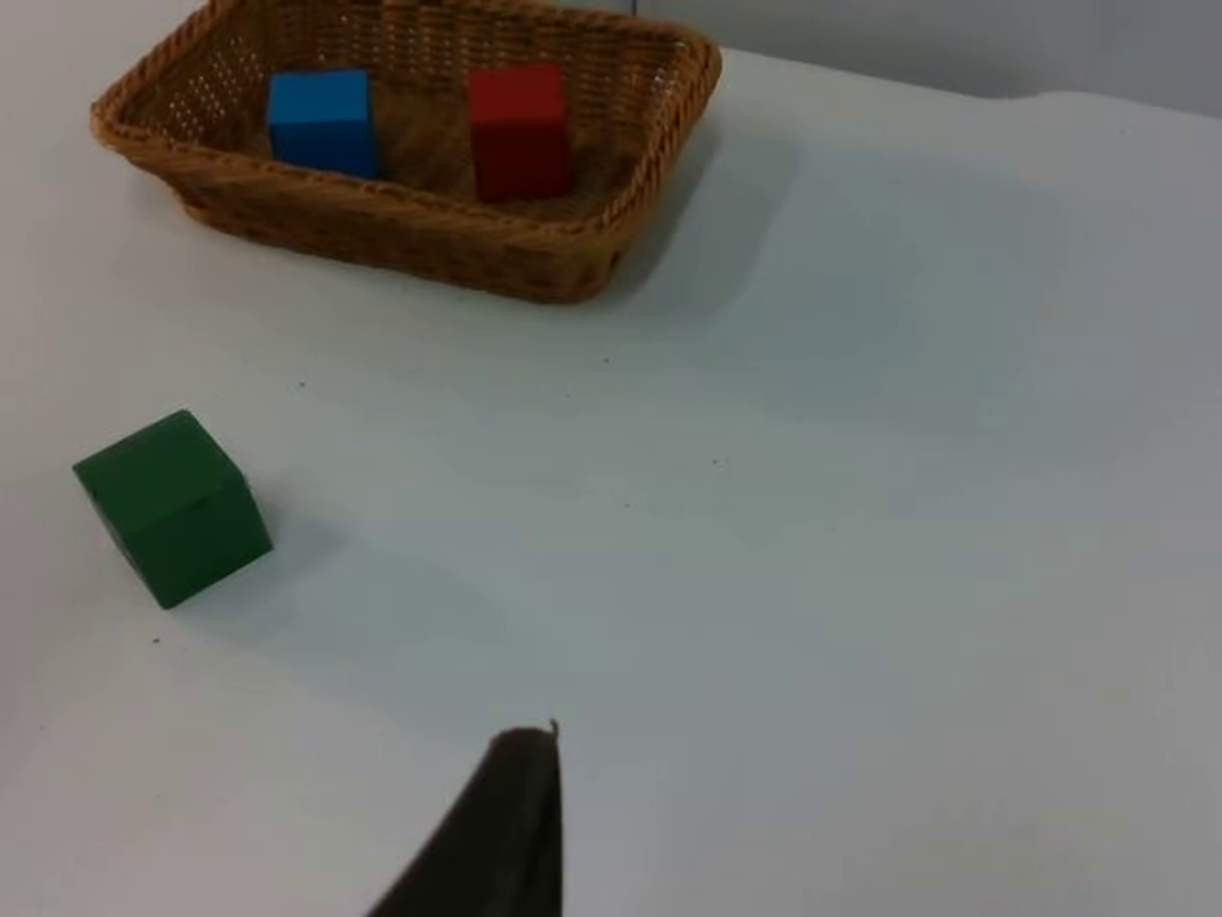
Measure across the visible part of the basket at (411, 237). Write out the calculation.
Physical size ≈ 29.4 cm
Opposite edges: (131, 68), (669, 176)
Size in the image = √((669 − 131)² + (176 − 68)²) = 549 px
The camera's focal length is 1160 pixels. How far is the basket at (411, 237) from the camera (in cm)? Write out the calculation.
Depth = focal length × physical size / size in the image = 1160 × 29.4 / 549 = 62.1 cm
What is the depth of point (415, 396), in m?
0.548
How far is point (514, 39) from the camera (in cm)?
66.2
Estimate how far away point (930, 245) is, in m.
0.612
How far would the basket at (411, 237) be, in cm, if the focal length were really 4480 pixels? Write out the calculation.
Depth = focal length × physical size / size in the image = 4480 × 29.4 / 549 = 239.9 cm
